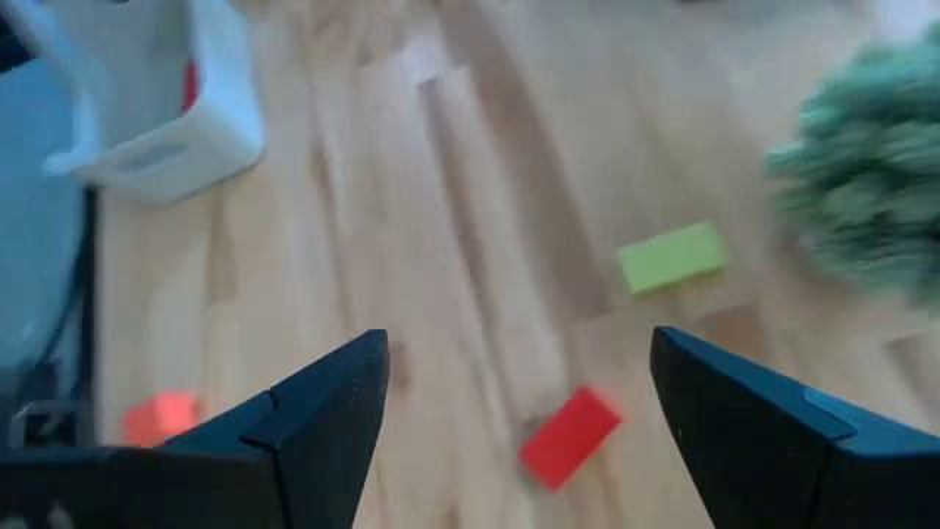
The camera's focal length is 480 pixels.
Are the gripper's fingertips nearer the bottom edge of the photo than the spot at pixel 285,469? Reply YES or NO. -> NO
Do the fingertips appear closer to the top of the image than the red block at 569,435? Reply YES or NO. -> YES
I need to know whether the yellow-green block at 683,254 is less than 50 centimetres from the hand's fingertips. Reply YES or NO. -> YES
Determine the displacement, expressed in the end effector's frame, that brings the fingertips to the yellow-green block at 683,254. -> 117 millimetres right, 43 millimetres down and 186 millimetres forward
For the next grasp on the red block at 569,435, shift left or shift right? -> right
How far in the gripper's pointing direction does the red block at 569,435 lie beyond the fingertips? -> 133 millimetres
